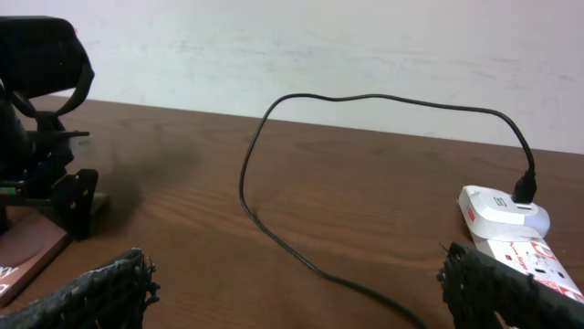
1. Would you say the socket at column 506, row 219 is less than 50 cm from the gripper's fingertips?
yes
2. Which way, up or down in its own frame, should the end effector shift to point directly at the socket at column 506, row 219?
down
